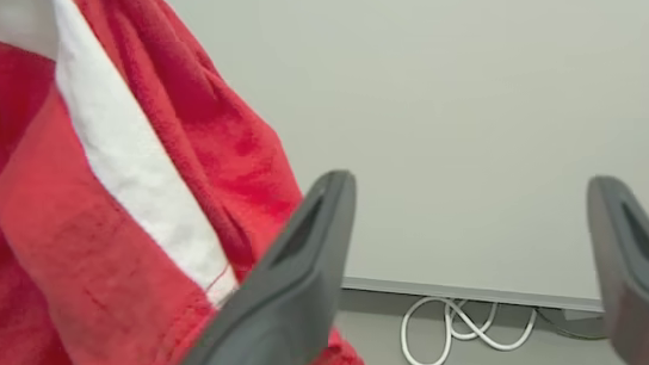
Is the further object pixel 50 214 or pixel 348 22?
pixel 348 22

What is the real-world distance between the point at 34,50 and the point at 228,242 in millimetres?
80

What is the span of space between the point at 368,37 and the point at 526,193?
284mm

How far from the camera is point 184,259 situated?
0.17m

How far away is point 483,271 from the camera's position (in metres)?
0.81

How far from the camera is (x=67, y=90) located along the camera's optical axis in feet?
0.59

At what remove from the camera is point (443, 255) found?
0.83m

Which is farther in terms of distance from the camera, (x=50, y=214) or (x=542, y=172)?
(x=542, y=172)

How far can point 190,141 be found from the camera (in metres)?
0.20

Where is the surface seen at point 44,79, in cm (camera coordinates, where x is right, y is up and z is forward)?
(-8.1, 3.1, 19.7)

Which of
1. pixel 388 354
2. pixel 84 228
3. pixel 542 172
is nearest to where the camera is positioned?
pixel 84 228

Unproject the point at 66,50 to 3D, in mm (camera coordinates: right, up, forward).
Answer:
(-69, 36, 179)

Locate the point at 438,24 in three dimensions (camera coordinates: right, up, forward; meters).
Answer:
(0.132, 0.188, 0.682)

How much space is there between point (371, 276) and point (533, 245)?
10.07 inches

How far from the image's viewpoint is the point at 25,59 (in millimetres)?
195

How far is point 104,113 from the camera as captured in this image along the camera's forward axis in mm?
176

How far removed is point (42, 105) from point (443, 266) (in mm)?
698

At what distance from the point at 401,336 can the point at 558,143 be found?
0.39 meters

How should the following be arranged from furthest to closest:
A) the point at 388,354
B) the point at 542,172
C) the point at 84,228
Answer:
the point at 388,354, the point at 542,172, the point at 84,228

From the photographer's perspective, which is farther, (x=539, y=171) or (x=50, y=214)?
(x=539, y=171)

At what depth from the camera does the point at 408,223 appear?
32.55 inches

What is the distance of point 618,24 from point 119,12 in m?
0.57

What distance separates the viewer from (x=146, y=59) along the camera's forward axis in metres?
0.19
